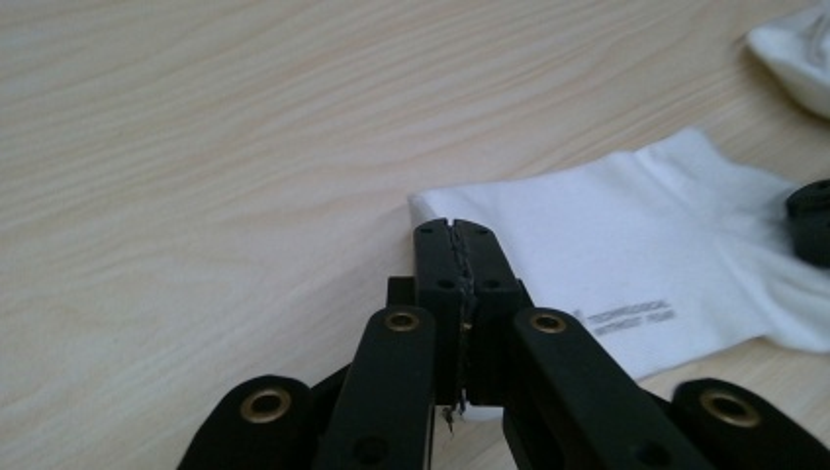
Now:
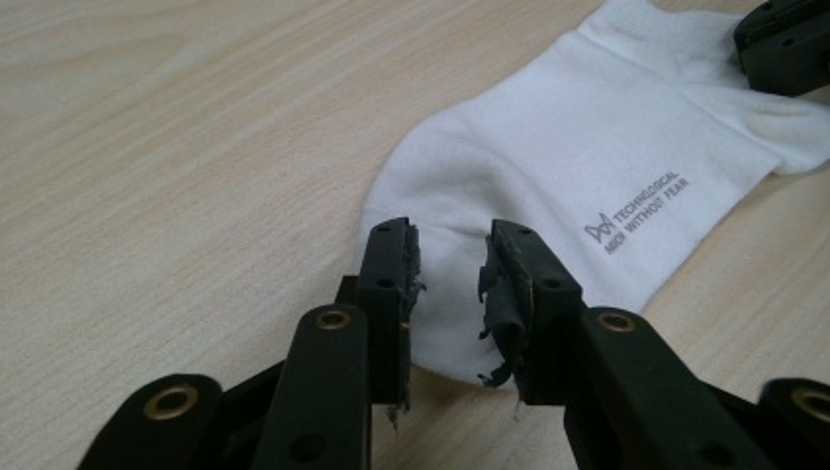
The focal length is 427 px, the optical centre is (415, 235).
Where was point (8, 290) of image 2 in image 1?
hidden
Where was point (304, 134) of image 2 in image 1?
hidden
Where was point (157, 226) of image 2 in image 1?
hidden
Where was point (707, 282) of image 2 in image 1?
out of view
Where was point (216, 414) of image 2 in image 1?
on the gripper
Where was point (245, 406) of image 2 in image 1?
on the gripper
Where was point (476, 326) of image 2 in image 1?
out of view
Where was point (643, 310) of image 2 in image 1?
out of view
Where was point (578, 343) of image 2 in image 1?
on the gripper
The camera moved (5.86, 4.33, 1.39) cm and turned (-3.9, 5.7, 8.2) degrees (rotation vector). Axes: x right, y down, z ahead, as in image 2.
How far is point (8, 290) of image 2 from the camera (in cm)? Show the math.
In image 1: hidden, so can't triangulate
Estimated depth: about 10.6 cm
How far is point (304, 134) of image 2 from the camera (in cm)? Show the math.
In image 1: hidden, so can't triangulate
Estimated depth: about 13.6 cm
